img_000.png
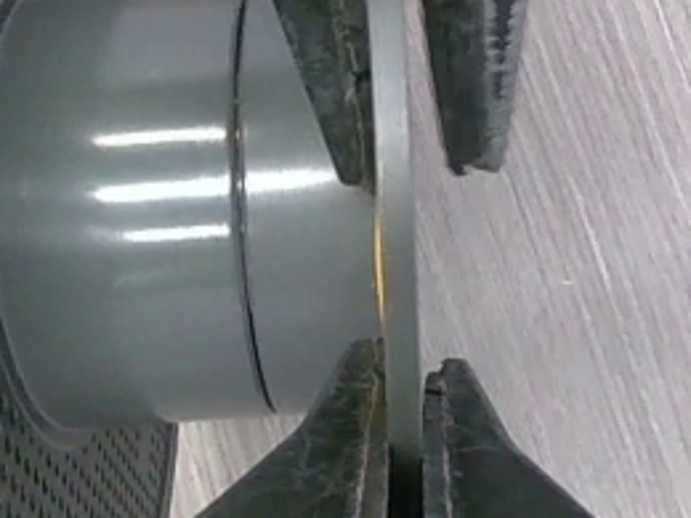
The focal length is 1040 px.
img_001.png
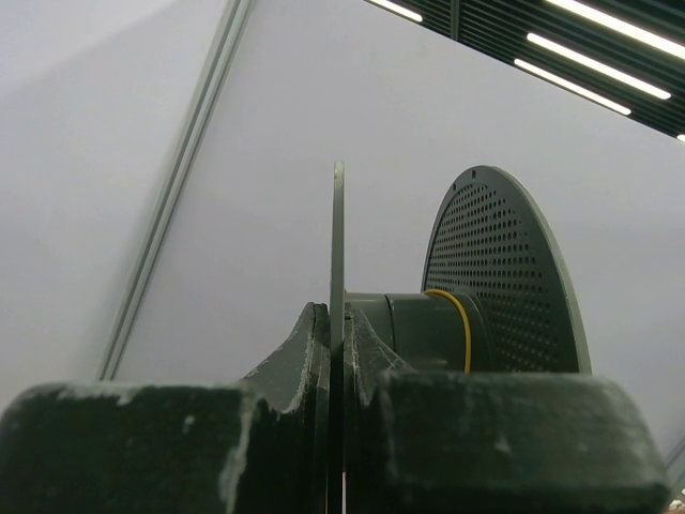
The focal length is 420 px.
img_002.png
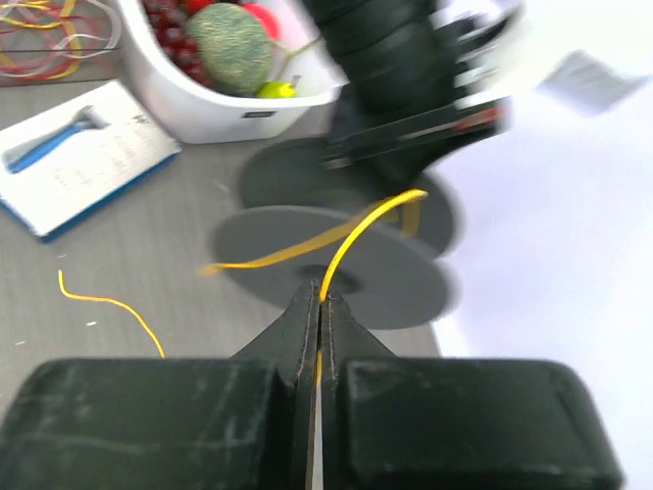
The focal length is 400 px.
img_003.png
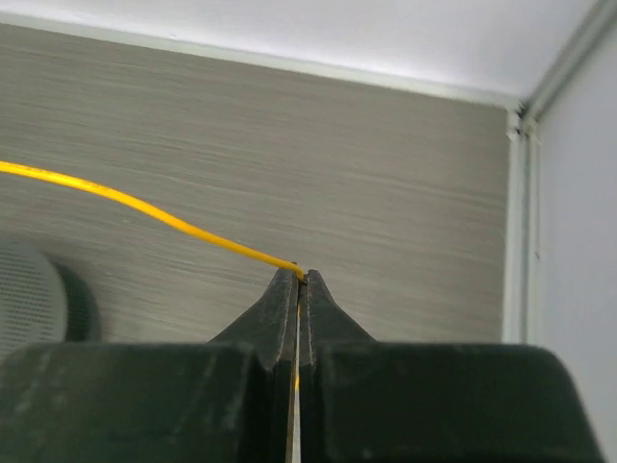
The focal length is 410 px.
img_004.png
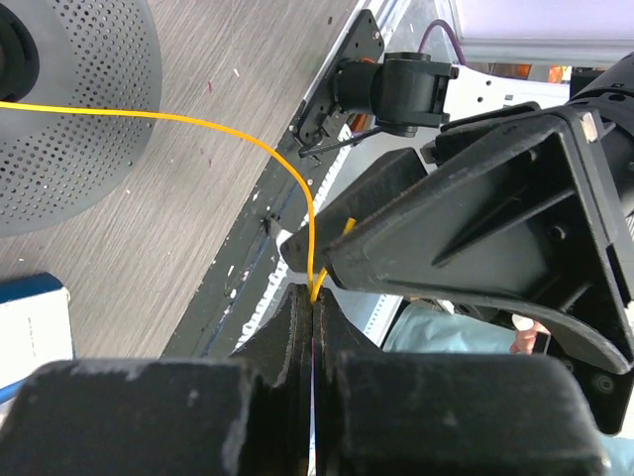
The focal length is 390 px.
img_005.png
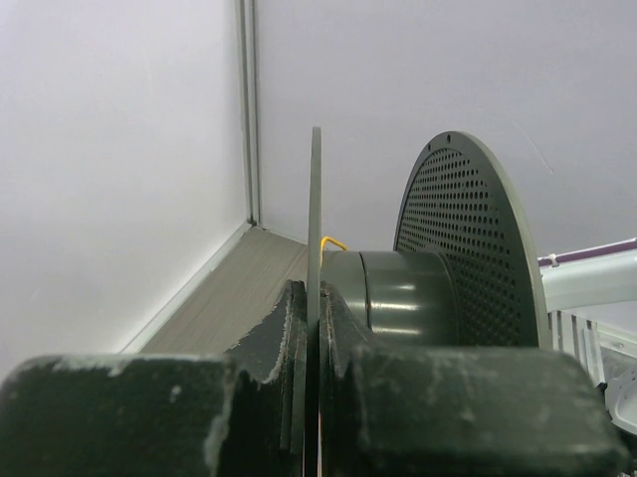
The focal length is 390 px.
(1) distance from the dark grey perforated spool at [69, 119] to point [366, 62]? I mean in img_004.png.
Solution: 13.9 in
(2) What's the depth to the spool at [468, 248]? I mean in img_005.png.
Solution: 6.2 in
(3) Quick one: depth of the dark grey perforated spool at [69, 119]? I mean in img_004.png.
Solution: 9.1 in
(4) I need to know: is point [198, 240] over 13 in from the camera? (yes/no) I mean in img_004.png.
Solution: yes
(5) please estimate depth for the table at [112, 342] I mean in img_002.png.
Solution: 17.2 in
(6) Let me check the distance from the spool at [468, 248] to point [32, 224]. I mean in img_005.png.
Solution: 20.7 in
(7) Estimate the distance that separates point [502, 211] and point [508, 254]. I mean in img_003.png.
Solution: 2.1 in
